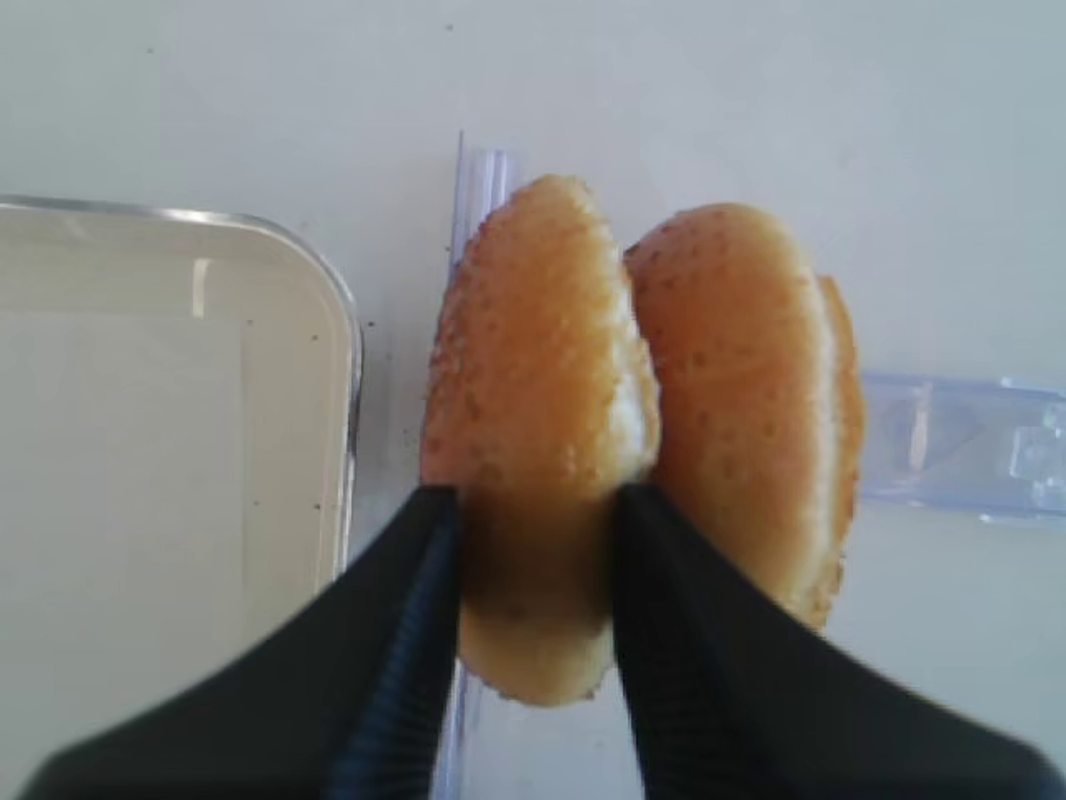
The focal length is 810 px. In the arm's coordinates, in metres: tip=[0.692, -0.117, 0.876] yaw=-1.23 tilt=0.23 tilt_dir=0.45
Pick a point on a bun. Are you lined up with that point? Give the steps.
Bun: at (542, 412)
Spot straight below the gripper: (534, 541)
Gap right in the picture: about 0.001 m
Gap up in the picture: about 0.022 m
Picture right, in the arm's axes = (cos(yaw), sin(yaw)) = (cos(-1.23), sin(-1.23)) = (0.334, -0.942)
Picture up, in the arm's axes = (-sin(yaw), cos(yaw)) = (0.942, 0.334)
Move = gap right * picture right + gap up * picture up = 0.001 * (0.334, -0.942) + 0.022 * (0.942, 0.334) = (0.021, 0.006) m
New position = tip + move = (0.692, -0.117) + (0.021, 0.006) = (0.713, -0.111) m
Distance to move = sqrt(0.021^2 + 0.006^2) = 0.022 m
Lined up (within 0.02 m)? 0.022 >= 0.02, so no
